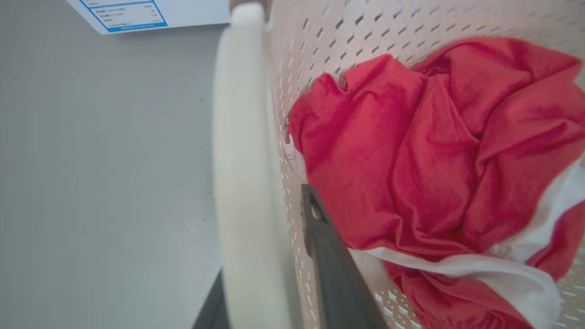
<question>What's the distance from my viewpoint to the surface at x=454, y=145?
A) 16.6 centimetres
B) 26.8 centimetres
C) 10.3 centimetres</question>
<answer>A</answer>
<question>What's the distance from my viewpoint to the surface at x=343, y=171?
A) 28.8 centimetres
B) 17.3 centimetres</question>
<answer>B</answer>
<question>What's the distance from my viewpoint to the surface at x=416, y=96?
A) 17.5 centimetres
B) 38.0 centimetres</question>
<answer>A</answer>
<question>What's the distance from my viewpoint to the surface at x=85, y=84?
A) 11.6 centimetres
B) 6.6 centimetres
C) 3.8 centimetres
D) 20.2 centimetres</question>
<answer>D</answer>
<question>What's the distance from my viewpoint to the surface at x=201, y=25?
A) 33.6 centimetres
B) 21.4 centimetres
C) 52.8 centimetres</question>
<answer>B</answer>
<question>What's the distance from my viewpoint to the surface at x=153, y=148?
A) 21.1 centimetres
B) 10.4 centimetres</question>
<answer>A</answer>
